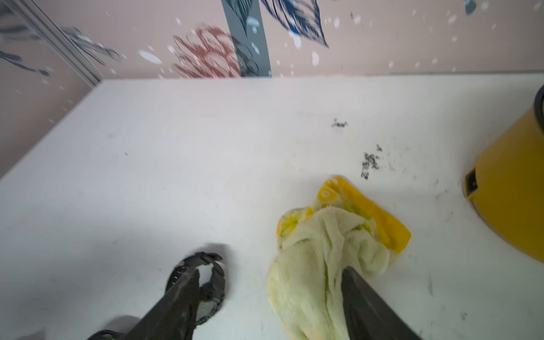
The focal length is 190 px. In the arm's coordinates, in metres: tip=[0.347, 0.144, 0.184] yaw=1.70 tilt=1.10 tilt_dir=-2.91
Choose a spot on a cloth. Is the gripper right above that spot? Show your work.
Cloth: pixel (340, 233)
Spot straight below the gripper: (293, 296)
Offset right in the image ~ 0.053 m
Offset up in the image ~ 0.050 m
Image right, in the arm's axes = (cos(yaw), sin(yaw)) = (cos(1.70), sin(1.70)) = (-0.129, 0.992)
Image up, in the arm's axes = (-sin(yaw), cos(yaw)) = (-0.992, -0.129)
Move = offset right * image right + offset up * image up = 0.053 * (-0.129, 0.992) + 0.050 * (-0.992, -0.129) = (-0.056, 0.046) m
New position = tip + move = (0.347, 0.144) + (-0.056, 0.046) = (0.291, 0.190) m
Distance to move = sqrt((-0.056)**2 + 0.046**2) = 0.072 m
Lined up (within 0.02 m)? 0.072 >= 0.02, so no
